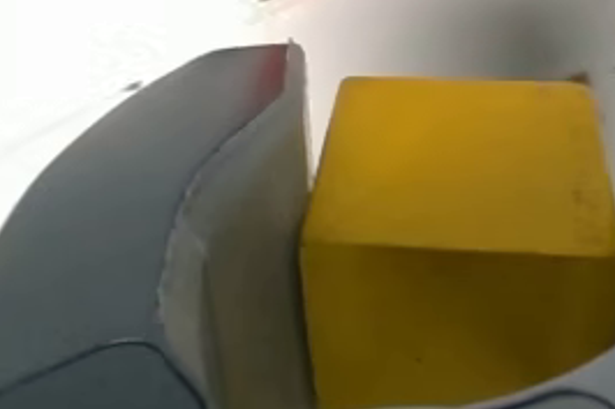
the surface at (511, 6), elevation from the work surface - 0.0 cm
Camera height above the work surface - 27.4 cm
